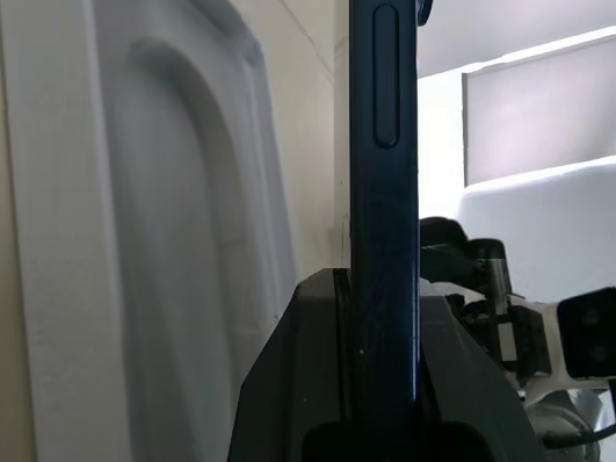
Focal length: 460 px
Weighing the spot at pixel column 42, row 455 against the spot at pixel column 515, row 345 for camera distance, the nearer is the spot at pixel column 42, row 455.
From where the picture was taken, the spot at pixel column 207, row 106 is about 7.1 inches away.
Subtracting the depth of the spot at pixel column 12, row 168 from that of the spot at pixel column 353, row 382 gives -1.6 inches.
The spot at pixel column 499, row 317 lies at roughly 9.2 inches from the camera.
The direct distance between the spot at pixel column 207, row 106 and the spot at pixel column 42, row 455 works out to 5.1 inches.
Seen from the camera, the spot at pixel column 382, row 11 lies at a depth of 2.6 inches.
